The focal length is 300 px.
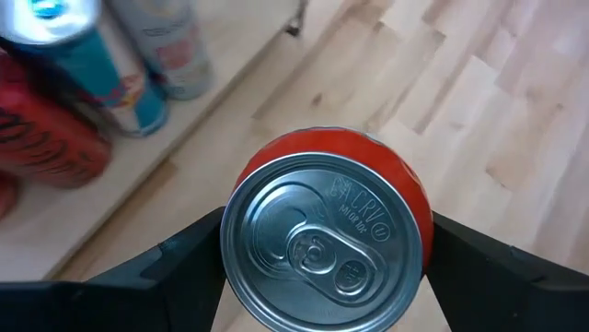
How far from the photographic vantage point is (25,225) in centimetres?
24.9

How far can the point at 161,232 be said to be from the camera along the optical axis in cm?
30.3

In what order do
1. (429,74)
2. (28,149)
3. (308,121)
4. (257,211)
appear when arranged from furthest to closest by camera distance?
(429,74) → (308,121) → (28,149) → (257,211)

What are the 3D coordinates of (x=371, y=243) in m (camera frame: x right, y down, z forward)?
(0.019, 0.019, 0.077)

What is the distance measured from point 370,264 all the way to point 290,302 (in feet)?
0.083

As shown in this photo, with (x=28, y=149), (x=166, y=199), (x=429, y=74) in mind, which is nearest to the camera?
(x=28, y=149)

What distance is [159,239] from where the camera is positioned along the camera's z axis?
0.988 feet

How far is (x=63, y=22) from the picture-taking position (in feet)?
0.515

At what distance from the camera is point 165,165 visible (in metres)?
0.321

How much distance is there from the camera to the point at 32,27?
6.07 inches

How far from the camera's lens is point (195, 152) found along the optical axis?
329 mm

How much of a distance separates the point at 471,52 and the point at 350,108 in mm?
208

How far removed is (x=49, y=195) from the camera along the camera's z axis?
0.843 ft

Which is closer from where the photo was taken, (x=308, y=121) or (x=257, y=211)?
(x=257, y=211)

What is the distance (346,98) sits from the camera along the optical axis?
372mm

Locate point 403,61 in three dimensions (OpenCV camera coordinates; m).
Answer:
(0.143, -0.144, 0.398)

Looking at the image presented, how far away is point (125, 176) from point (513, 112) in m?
0.473

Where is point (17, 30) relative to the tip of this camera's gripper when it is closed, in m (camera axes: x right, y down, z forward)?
(-0.154, -0.090, 0.043)

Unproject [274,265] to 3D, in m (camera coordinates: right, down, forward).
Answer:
(-0.006, 0.027, 0.083)

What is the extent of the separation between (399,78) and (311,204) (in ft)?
1.186

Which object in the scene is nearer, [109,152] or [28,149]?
[28,149]

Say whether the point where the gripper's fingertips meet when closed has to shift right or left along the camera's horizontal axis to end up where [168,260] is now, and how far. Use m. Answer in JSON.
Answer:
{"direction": "left", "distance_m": 0.039}

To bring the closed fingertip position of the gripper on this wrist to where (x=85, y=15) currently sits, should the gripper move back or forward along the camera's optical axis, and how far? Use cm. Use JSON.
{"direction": "forward", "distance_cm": 5.1}

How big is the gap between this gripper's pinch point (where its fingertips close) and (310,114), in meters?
0.264

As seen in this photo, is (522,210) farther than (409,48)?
No

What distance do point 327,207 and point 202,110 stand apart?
25.2 cm

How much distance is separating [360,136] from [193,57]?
0.682 feet
